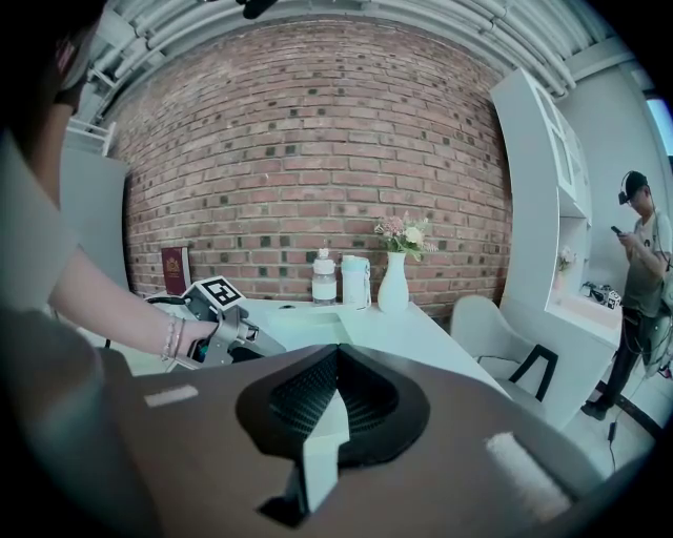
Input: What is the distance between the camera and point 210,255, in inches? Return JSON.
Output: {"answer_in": 22.2}
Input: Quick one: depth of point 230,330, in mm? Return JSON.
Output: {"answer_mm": 181}
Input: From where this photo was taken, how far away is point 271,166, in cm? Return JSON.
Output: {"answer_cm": 51.2}
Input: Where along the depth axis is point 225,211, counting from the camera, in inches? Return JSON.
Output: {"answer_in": 21.1}
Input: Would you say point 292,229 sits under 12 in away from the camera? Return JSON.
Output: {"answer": false}
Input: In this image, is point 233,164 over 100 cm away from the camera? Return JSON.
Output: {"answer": false}
